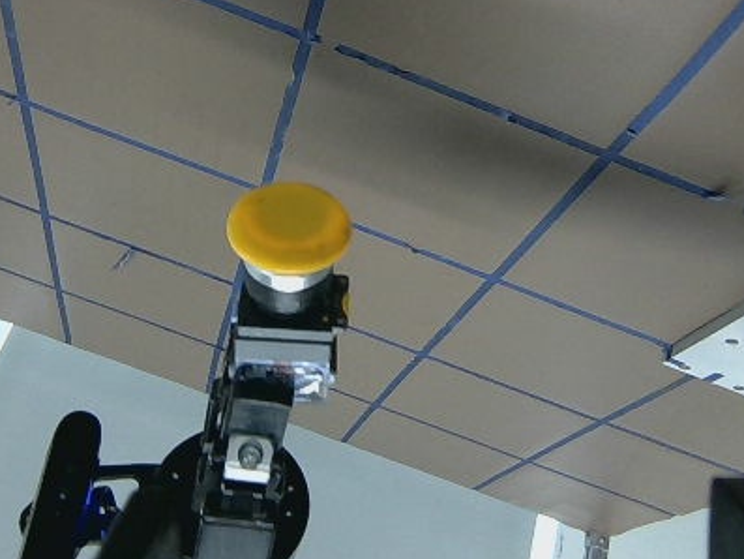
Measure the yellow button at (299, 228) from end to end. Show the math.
Real size ≈ 4.7 cm
Edge pixels: (227, 228), (349, 228)
Size in the image = 349 - 227 = 122 px
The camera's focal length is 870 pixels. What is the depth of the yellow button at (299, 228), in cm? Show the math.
Depth = focal length * real size / size in the image = 870 * 4.7 / 122 = 33.5 cm
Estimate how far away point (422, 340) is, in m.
1.02
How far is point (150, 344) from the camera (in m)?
1.31
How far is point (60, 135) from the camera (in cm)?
85.6
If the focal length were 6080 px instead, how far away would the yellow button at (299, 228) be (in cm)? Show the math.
Depth = focal length * real size / size in the image = 6080 * 4.7 / 122 = 234.2 cm
